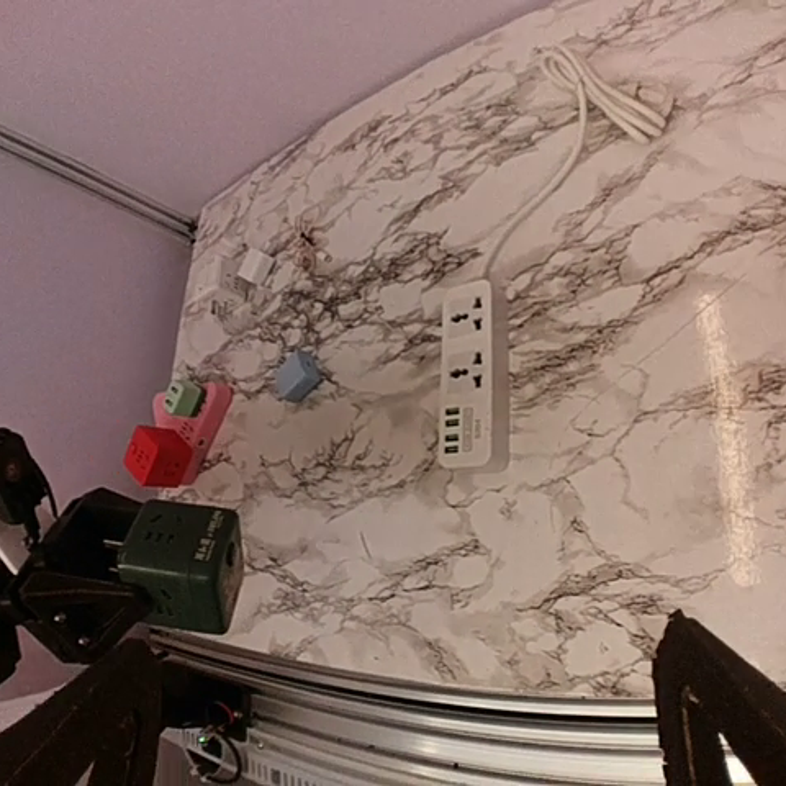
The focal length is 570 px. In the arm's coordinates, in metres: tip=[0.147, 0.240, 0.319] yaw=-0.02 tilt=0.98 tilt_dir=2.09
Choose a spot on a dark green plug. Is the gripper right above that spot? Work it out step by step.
Dark green plug: pixel (180, 552)
Where the gripper would land: (684, 587)
Gap right in the image ≈ -0.196 m
Gap up in the image ≈ 0.029 m
Image right, in the arm's axes = (cos(yaw), sin(yaw)) = (cos(-0.02), sin(-0.02)) = (1.000, -0.020)
Image up, in the arm's axes = (-sin(yaw), cos(yaw)) = (0.020, 1.000)
Move = gap right × image right + gap up × image up = -0.196 × (1.000, -0.020) + 0.029 × (0.020, 1.000) = (-0.195, 0.033) m
New position = tip + move = (0.147, 0.240) + (-0.195, 0.033) = (-0.048, 0.273) m
Distance to move = √((-0.195)² + 0.033²) = 0.198 m
Lined up (within 0.02 m)? 0.198 ≥ 0.02, so no
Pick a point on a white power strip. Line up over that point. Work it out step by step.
White power strip: pixel (475, 356)
Where the gripper would land: (684, 587)
Gap right in the image ≈ -0.140 m
Gap up in the image ≈ 0.194 m
Image right, in the arm's axes = (cos(yaw), sin(yaw)) = (cos(-0.02), sin(-0.02)) = (1.000, -0.020)
Image up, in the arm's axes = (-sin(yaw), cos(yaw)) = (0.020, 1.000)
Move = gap right × image right + gap up × image up = -0.140 × (1.000, -0.020) + 0.194 × (0.020, 1.000) = (-0.136, 0.197) m
New position = tip + move = (0.147, 0.240) + (-0.136, 0.197) = (0.011, 0.437) m
Distance to move = √((-0.136)² + 0.197²) = 0.239 m
Lined up before the move (within 0.02 m)? 0.239 ≥ 0.02, so no
